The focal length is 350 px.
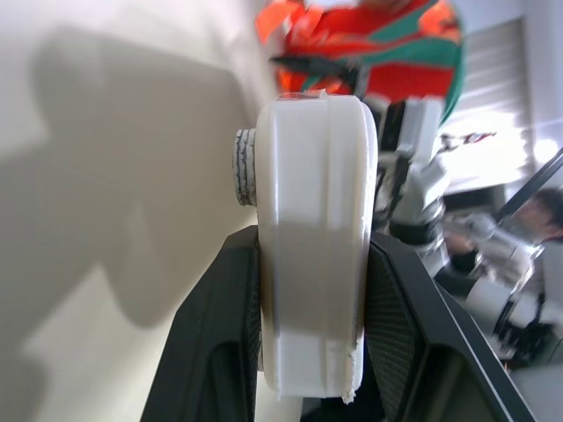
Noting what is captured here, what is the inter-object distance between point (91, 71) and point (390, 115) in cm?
21.7

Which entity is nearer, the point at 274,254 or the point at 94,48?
the point at 274,254

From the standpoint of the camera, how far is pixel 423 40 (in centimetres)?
39.7

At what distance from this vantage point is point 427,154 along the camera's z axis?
0.837 feet

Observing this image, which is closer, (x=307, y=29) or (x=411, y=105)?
(x=411, y=105)

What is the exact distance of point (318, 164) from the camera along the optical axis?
7.3 centimetres

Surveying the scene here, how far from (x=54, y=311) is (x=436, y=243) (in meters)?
0.408

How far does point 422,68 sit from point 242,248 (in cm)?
41.8

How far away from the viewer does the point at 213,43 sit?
0.215m

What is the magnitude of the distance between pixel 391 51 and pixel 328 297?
1.332 ft

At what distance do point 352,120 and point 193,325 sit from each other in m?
0.051

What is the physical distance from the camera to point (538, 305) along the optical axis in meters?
0.389

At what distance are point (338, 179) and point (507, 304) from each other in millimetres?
424

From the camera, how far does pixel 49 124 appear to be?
0.093 meters

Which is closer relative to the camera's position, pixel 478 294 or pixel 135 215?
pixel 135 215

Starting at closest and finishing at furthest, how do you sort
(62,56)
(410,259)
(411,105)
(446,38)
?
(410,259) < (62,56) < (411,105) < (446,38)

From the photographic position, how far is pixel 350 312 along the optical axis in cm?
7.9

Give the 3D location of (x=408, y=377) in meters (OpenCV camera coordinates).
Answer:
(0.022, 0.029, 0.060)

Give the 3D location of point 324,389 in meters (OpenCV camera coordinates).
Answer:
(0.011, 0.045, 0.088)

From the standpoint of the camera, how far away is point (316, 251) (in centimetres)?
7.6

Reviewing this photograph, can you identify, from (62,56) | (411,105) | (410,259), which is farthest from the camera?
(411,105)

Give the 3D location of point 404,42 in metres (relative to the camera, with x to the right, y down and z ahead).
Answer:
(0.143, -0.198, 0.400)

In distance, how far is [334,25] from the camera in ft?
1.353
